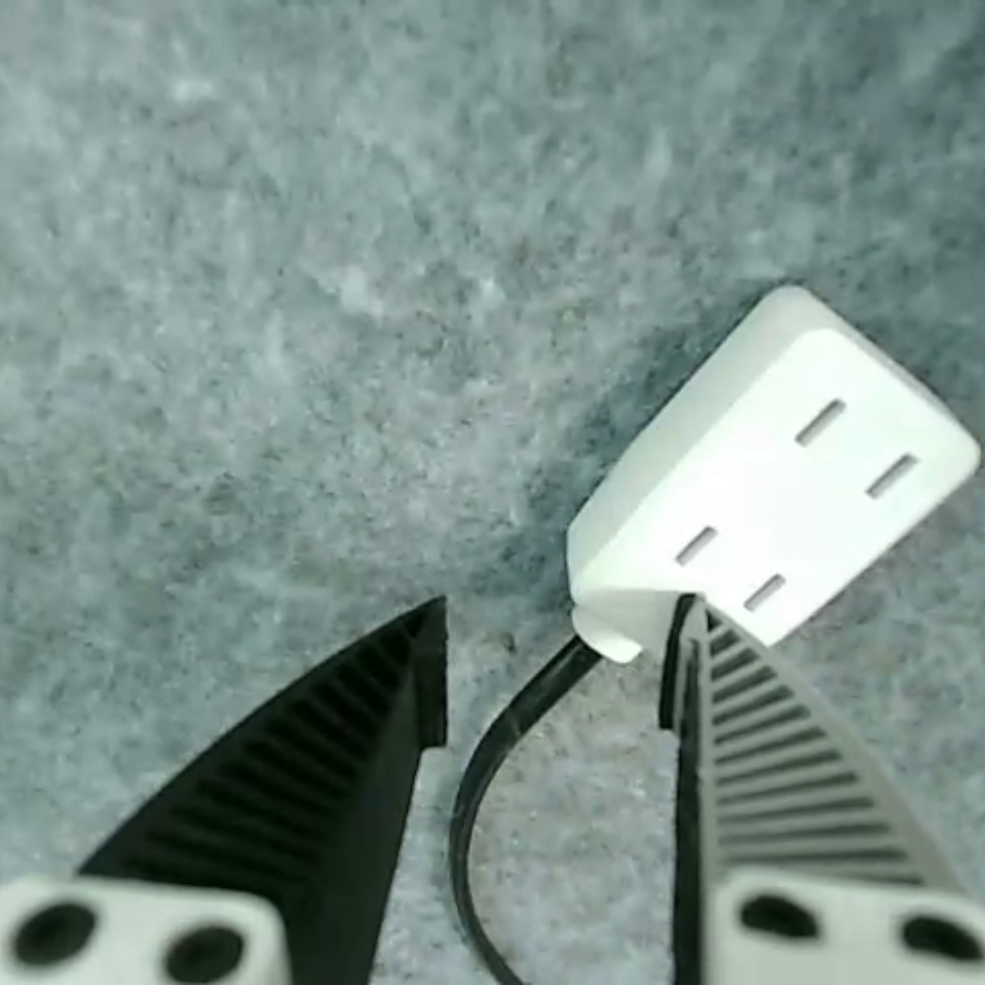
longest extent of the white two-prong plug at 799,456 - 2 in.
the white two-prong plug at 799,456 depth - 5 in.
